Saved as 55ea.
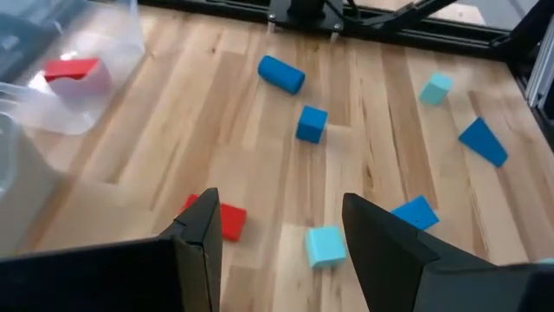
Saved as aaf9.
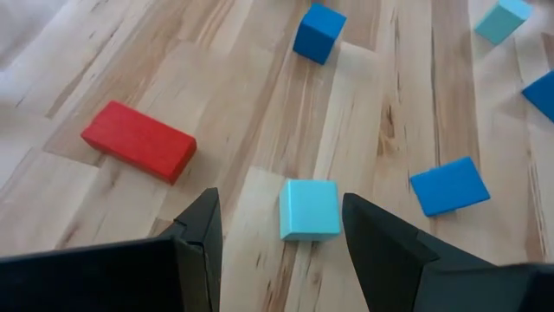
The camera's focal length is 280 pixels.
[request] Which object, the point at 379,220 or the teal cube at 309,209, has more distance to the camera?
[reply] teal cube at 309,209
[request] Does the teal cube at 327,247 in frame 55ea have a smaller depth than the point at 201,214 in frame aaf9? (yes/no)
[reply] No.
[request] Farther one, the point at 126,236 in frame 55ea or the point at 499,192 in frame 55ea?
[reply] point at 499,192 in frame 55ea
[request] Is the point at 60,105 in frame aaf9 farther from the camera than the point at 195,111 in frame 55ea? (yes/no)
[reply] No.
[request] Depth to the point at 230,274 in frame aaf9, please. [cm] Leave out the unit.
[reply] 16.0
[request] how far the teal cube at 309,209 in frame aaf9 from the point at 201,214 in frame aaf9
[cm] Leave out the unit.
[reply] 8.6
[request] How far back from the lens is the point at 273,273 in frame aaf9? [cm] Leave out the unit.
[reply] 16.4
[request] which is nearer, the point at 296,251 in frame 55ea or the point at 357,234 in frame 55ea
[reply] point at 357,234 in frame 55ea
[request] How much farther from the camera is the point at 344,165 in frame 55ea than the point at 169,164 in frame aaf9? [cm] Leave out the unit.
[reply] 17.0
